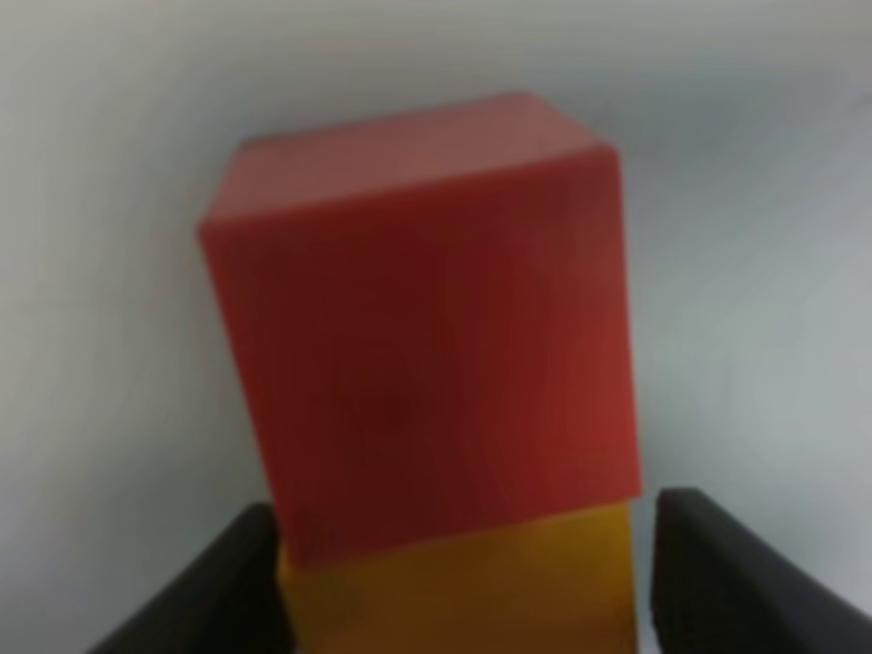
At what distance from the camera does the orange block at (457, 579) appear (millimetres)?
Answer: It's about 104 mm away.
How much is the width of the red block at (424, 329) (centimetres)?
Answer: It measures about 4.2 cm.
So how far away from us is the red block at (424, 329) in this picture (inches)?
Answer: The depth is 3.4 in.
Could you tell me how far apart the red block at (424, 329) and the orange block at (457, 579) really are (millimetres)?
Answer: Estimated: 37 mm.
